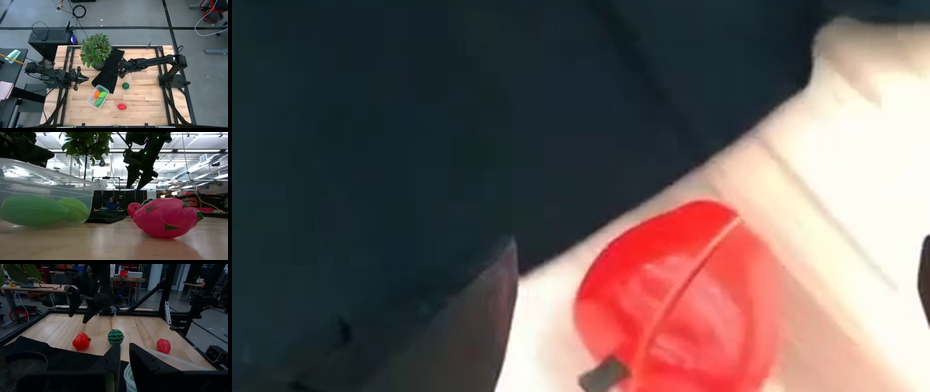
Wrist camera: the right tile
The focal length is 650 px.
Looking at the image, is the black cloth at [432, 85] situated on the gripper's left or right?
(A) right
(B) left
B
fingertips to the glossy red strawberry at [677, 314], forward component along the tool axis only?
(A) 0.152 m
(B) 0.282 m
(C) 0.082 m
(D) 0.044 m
D
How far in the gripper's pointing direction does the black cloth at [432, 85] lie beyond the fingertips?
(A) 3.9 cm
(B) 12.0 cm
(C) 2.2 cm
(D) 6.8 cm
B
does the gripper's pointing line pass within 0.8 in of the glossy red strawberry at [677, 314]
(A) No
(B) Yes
A
